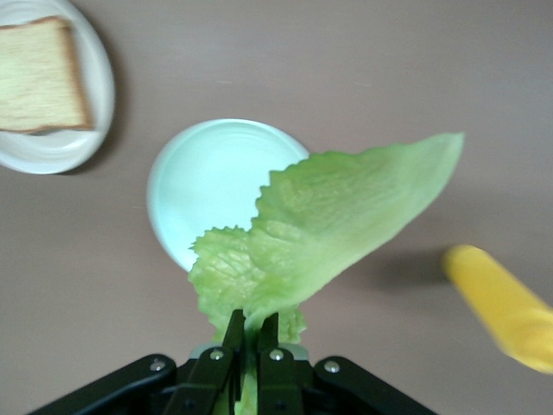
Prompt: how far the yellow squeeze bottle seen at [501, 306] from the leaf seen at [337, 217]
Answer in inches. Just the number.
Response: 8.8

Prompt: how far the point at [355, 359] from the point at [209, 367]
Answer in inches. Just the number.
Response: 15.0

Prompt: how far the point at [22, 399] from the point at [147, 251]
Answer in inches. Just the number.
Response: 14.0

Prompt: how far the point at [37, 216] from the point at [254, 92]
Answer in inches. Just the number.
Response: 13.0

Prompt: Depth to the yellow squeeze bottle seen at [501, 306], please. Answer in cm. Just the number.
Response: 28.0

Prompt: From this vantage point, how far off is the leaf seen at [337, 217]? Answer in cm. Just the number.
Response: 15.0

